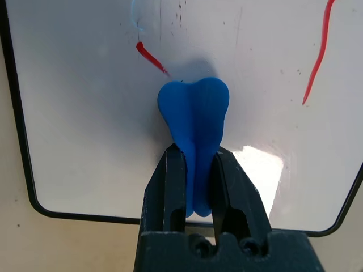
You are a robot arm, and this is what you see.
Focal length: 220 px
Along the viewing direction, how far away is pixel <313, 52>, in centimeters?
roughly 12.0 cm
How far from pixel <107, 130> is the eraser at <194, 120>, in centimeters?
roughly 6.1 cm
Estimate the camera's range to pixel <109, 32>. Measure in centimeters.
roughly 11.7 cm
Which of these two is further from the camera: pixel <304, 178>, the eraser at <194, 120>?
pixel <304, 178>
